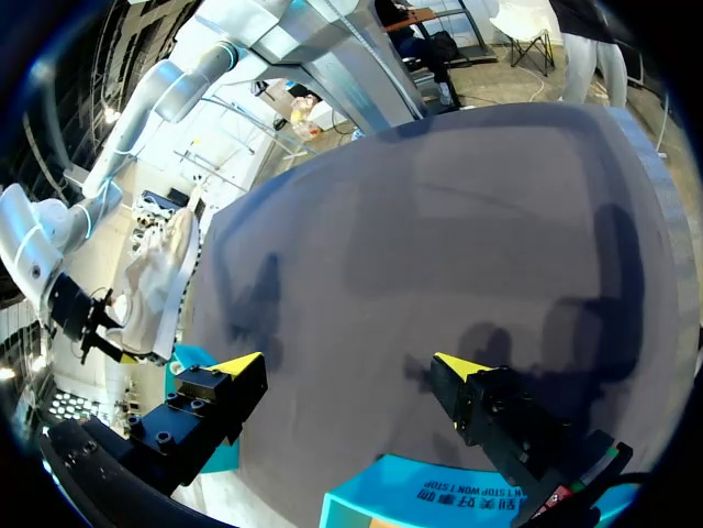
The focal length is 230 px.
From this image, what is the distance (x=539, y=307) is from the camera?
219 millimetres

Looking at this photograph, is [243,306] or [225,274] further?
[225,274]

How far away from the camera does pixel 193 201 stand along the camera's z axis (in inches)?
127.06

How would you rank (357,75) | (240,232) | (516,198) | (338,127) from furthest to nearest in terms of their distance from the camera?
(338,127), (240,232), (357,75), (516,198)

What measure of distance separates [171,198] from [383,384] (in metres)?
4.574

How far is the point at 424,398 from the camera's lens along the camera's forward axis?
0.885 ft

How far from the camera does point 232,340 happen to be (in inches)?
22.80

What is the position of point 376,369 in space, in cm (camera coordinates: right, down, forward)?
(4.0, 15.0, 32.6)

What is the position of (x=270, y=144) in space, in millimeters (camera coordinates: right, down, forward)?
(-1172, -1850, 2961)

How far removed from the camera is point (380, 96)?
656mm

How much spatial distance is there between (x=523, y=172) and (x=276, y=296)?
55.6 cm

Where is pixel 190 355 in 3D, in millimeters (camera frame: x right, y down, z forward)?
(-495, 269, 563)

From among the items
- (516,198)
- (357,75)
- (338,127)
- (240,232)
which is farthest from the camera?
(338,127)

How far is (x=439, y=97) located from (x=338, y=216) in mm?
1596

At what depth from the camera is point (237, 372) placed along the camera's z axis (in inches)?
3.06

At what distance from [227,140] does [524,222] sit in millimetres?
4224

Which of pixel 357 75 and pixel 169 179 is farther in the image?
pixel 169 179

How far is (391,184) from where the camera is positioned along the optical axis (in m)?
0.420

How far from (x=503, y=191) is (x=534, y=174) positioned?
0.071 metres

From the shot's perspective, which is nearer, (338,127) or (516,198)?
(516,198)

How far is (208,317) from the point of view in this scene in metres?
0.723

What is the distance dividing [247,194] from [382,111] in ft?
2.012

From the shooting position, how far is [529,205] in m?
0.258
